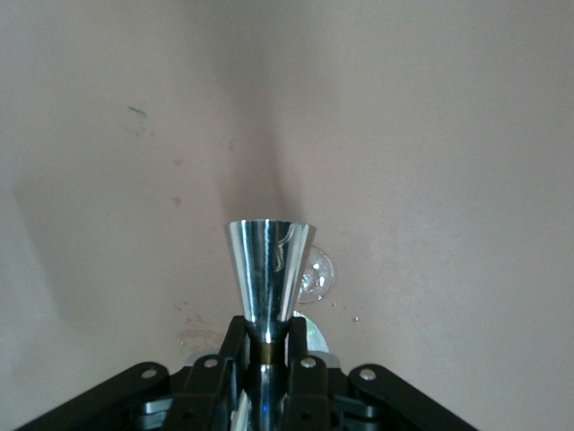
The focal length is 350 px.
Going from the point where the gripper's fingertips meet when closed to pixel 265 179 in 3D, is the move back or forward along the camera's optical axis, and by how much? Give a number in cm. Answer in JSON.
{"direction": "forward", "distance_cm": 17.6}

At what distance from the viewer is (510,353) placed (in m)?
0.357

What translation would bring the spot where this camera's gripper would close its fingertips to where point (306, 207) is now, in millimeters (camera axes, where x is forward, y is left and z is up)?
(178, -26, 73)

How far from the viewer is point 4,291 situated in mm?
438

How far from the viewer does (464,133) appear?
29.9 centimetres

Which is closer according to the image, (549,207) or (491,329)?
(549,207)

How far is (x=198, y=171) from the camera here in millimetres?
348

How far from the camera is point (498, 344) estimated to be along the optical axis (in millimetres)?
356

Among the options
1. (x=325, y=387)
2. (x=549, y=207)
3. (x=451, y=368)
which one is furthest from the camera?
(x=451, y=368)

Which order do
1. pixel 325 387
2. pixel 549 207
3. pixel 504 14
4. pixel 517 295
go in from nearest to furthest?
pixel 325 387, pixel 504 14, pixel 549 207, pixel 517 295

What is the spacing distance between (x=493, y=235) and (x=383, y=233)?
0.330 feet

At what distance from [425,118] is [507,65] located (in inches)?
2.84

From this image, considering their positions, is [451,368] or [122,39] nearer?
[122,39]

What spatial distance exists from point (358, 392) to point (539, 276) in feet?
1.015

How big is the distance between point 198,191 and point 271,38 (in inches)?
6.30

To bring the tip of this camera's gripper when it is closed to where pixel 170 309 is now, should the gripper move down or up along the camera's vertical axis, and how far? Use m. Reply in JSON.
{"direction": "down", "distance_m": 0.043}

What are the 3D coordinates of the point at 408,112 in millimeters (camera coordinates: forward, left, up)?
(301, -103, 93)

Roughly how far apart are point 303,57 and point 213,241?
20.1 centimetres

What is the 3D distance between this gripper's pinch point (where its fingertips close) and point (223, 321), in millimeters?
252

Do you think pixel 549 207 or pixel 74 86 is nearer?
pixel 549 207

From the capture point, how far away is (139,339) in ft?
1.411

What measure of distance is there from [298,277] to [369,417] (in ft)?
0.187

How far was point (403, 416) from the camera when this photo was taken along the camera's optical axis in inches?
3.60

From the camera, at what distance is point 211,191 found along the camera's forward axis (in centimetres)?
35.3

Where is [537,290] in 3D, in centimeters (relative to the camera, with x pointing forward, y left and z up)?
(33.2, -23.9, -6.8)

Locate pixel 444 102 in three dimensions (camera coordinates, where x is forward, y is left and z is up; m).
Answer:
(0.294, -0.131, 0.099)

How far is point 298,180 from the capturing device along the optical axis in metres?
0.335
